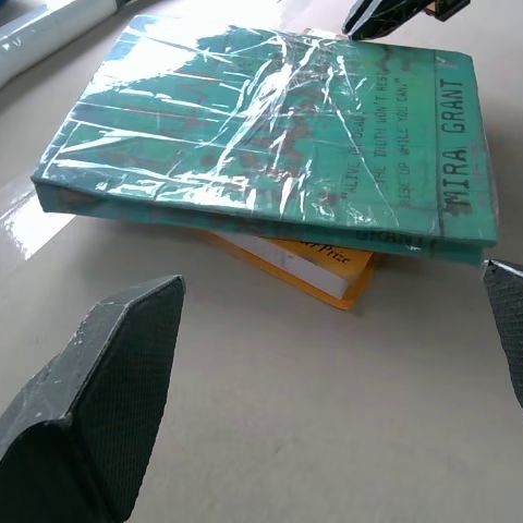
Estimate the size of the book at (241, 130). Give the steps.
Physical size ≈ 20.4 cm
Edges: (72, 110), (488, 160)
Apparent size = √((488 - 72)² + (160 - 110)²) = 419 px
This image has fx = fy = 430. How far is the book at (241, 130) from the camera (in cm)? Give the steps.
Distance = focal length · physical size / apparent size = 430 · 20.4 / 419 = 20.9 cm
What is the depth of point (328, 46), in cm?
25.3
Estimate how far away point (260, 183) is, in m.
0.192
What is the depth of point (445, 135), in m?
0.216
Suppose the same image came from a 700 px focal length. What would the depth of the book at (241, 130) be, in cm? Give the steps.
Distance = focal length · physical size / apparent size = 700 · 20.4 / 419 = 34.1 cm
